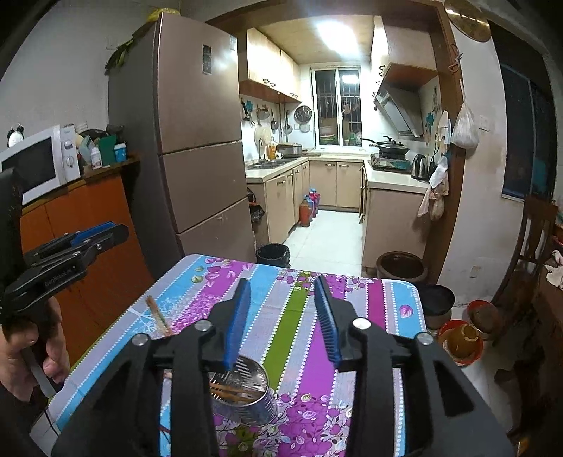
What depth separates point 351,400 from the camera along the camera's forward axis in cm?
27.5

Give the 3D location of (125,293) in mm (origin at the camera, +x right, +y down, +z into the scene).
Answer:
(-774, 297, 825)

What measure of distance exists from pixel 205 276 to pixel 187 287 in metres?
0.071

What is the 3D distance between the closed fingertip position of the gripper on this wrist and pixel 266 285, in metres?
0.471

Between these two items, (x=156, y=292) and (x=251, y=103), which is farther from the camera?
(x=251, y=103)

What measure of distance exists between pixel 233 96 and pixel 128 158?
0.643 metres

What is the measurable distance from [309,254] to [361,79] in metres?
2.775

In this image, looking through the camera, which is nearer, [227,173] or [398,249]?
[227,173]

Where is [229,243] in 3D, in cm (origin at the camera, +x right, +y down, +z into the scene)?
(-29.9, 6.3, 120.2)

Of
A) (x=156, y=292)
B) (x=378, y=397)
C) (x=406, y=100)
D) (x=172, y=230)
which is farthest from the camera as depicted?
(x=406, y=100)

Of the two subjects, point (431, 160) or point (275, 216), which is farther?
point (275, 216)

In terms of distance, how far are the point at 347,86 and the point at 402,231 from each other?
2598mm

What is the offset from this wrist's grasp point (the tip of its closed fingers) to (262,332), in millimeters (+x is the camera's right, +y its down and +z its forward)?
(-45, 182, 308)

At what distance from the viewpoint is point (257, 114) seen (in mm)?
2452

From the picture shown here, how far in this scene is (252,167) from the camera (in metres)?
2.248

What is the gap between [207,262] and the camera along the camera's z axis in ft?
2.307

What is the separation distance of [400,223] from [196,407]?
1645 millimetres

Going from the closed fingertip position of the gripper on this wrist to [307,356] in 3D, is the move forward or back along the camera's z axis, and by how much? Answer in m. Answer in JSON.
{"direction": "forward", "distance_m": 0.245}

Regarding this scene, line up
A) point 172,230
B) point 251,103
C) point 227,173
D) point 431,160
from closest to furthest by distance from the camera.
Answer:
point 172,230
point 227,173
point 431,160
point 251,103

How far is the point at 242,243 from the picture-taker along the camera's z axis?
4.371 feet

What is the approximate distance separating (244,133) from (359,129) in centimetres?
186.6

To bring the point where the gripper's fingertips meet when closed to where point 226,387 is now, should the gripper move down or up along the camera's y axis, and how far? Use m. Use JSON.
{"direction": "down", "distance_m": 0.166}

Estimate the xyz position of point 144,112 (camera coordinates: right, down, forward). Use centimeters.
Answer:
(-59.3, -51.6, 67.7)

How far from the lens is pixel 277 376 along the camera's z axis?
1.104ft

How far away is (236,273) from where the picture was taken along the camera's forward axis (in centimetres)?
64.0

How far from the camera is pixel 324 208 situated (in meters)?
3.172

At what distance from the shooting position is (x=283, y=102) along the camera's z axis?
288.0 centimetres
